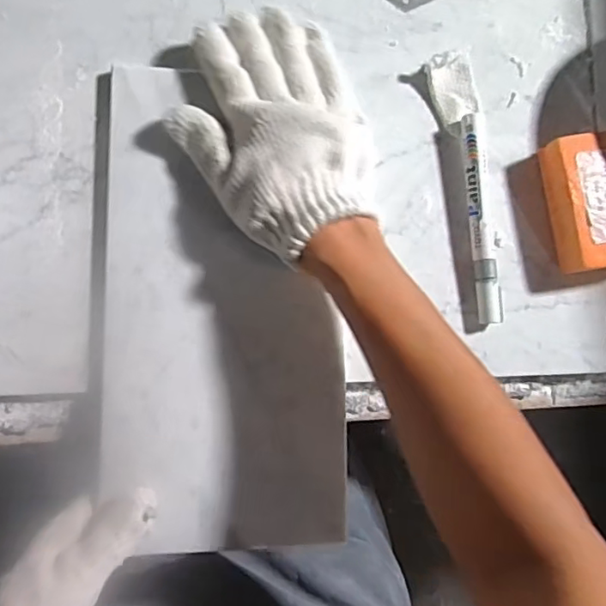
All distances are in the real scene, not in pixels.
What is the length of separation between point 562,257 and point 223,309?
242 mm

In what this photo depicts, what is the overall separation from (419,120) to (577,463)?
4.874 feet

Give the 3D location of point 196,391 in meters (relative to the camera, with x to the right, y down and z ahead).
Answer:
(-0.067, 0.055, 0.358)

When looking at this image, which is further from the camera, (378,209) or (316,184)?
(378,209)

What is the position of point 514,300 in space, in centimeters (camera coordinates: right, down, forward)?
(14.9, -0.2, 40.7)

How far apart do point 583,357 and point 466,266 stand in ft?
0.358

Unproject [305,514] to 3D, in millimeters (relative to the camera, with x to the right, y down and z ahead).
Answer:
(1, 129, 351)

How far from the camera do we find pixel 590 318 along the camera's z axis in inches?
16.45

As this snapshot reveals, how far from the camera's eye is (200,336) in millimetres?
359

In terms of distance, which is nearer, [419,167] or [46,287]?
[46,287]

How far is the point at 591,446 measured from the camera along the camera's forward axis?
5.142ft

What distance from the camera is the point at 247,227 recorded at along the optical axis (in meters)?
0.344

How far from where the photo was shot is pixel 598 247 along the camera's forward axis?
1.281ft

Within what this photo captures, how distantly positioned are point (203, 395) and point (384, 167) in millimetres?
197

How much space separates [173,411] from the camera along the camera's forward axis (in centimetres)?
35.6

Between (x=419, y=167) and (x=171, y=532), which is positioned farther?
(x=419, y=167)

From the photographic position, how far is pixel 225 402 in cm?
35.9

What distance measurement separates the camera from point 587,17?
0.446 meters

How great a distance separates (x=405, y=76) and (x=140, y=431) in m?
0.303

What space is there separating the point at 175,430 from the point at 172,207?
0.139 meters

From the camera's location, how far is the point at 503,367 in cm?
40.4
